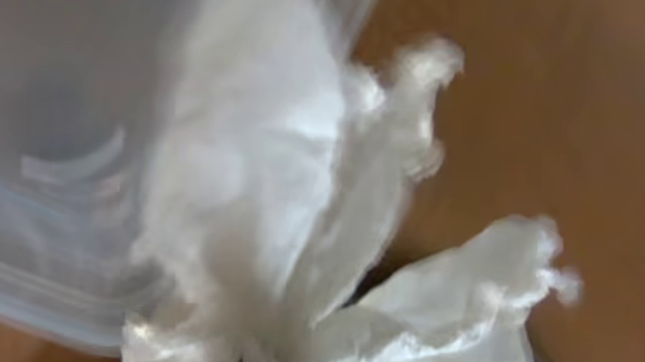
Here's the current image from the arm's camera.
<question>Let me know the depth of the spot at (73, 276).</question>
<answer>21.8 centimeters</answer>
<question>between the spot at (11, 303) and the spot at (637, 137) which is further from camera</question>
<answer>the spot at (637, 137)</answer>
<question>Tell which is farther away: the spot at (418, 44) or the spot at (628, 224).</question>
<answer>the spot at (628, 224)</answer>
